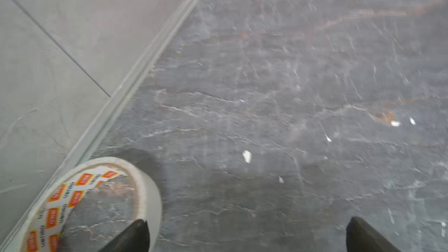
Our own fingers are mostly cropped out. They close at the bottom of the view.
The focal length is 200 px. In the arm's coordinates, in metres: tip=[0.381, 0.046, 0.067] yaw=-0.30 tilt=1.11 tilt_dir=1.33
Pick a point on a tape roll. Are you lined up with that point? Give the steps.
Tape roll: pixel (91, 229)
Spot straight below the gripper: (255, 249)
Error right in the image ≈ -0.126 m
Error up in the image ≈ 0.014 m
Image right, in the arm's axes = (cos(yaw), sin(yaw)) = (cos(-0.30), sin(-0.30)) = (0.955, -0.296)
Image up, in the arm's axes = (-sin(yaw), cos(yaw)) = (0.296, 0.955)
Move = error right * image right + error up * image up = -0.126 * (0.955, -0.296) + 0.014 * (0.296, 0.955) = (-0.116, 0.051) m
Goal = tip + move = (0.381, 0.046) + (-0.116, 0.051) = (0.265, 0.097) m
Length of the move = sqrt((-0.116)^2 + 0.051^2) = 0.127 m
Lined up (within 0.02 m)? 0.127 >= 0.02, so no
